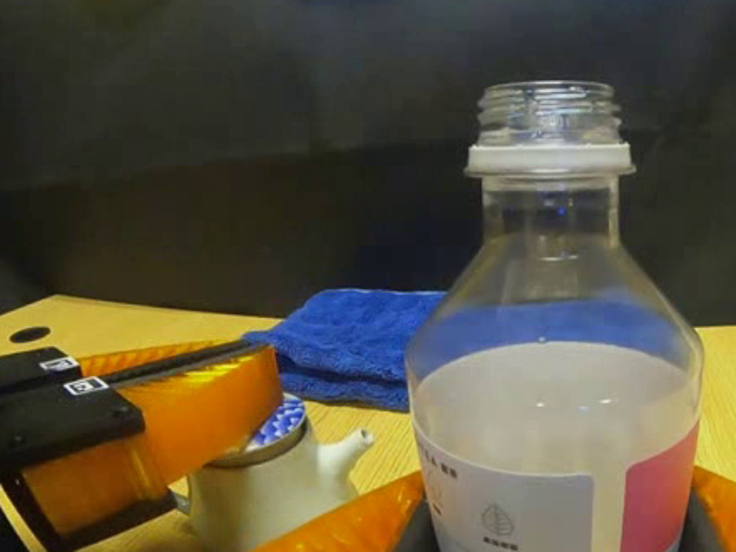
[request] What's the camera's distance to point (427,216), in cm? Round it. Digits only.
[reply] 45
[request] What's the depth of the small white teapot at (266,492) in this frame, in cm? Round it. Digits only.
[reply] 18
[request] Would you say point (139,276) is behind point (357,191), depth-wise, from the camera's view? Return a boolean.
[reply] True
